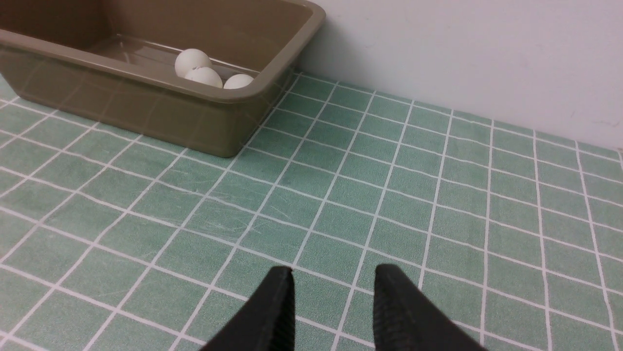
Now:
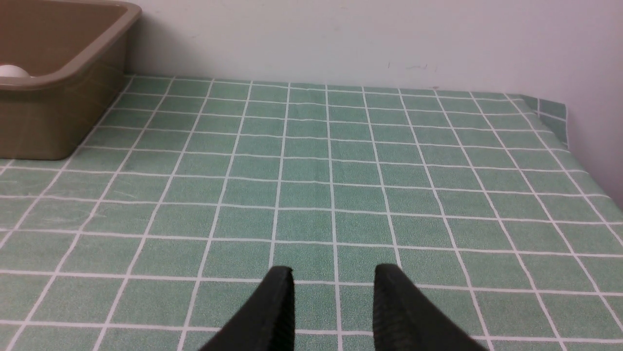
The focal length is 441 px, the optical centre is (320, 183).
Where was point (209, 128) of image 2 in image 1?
[364, 150]
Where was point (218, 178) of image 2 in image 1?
[368, 215]
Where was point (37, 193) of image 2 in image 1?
[204, 191]
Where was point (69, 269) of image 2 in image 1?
[223, 285]
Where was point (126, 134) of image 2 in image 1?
[287, 142]
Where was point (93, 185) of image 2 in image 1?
[252, 193]
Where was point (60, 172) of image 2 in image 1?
[225, 172]
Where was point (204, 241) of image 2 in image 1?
[347, 287]
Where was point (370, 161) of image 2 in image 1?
[533, 232]
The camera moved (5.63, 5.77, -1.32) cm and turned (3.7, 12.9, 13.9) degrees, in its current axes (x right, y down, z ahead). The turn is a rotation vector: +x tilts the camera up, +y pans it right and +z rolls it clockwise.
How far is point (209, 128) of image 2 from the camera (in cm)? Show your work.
Same point in image 1: (364, 150)
Lens distortion: small
Without the rotation = (364, 150) rotated by (-3.7, -12.9, -13.9) degrees = (259, 181)
Shift in y = 181 - 128 = 53 px
Pixels from centre = 181 - 183 = -2 px
Depth = (focal length * move down - pixels from centre * move ahead) / shift = (441 * 5.77 - (-2) * (-1.32)) / 53 = (2544.57 - 2.64) / 53 = 2541.93 / 53 = 48.0 cm
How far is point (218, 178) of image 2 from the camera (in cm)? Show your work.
Same point in image 1: (368, 215)
Lens distortion: small
Without the rotation = (368, 215) rotated by (-3.7, -12.9, -13.9) degrees = (279, 243)
Shift in y = 243 - 178 = 65 px
Pixels from centre = 243 - 183 = 60 px
Depth = (focal length * move down - pixels from centre * move ahead) / shift = (441 * 5.77 - 60 * (-1.32)) / 65 = (2544.57 - (-79.2)) / 65 = 2623.77 / 65 = 40.4 cm
